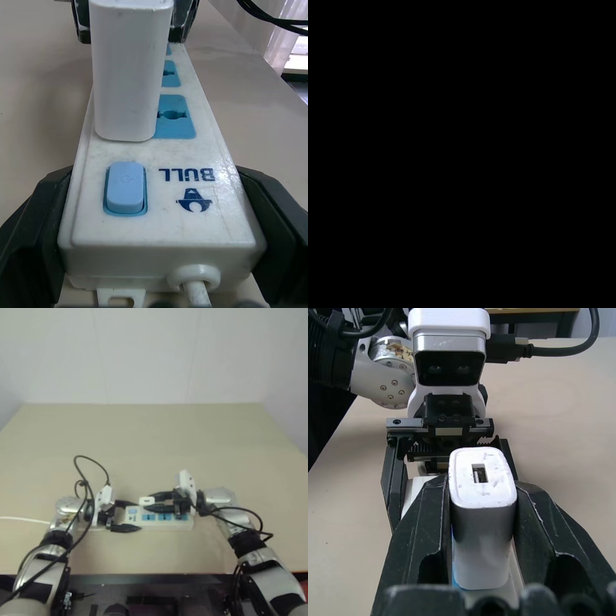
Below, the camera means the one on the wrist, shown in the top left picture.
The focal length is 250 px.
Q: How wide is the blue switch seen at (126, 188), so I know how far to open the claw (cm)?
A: 1.2 cm
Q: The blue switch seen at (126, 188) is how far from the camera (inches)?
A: 3.0 in
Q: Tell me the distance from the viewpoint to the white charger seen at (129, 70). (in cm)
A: 7.6 cm
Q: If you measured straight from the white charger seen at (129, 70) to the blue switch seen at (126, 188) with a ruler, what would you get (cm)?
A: 3.5 cm
